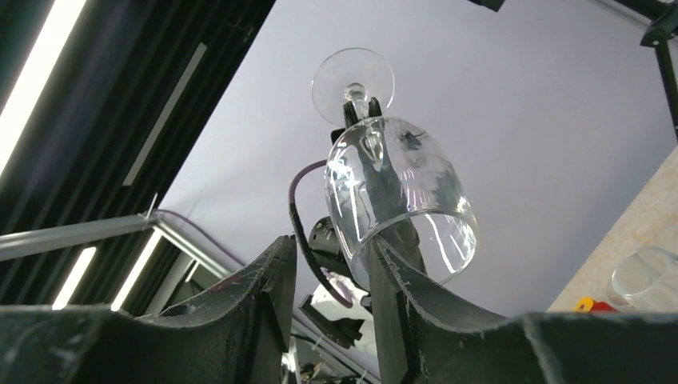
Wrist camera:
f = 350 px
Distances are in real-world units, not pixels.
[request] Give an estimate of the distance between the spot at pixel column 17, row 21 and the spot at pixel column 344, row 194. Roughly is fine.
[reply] 187 cm
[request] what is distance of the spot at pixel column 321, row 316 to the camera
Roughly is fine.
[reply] 56 cm
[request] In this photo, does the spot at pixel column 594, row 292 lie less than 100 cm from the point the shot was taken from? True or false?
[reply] true
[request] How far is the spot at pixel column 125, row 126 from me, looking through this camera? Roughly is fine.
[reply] 216 cm
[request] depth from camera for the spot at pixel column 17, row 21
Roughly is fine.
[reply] 136 cm
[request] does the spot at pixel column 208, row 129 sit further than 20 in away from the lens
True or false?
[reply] true
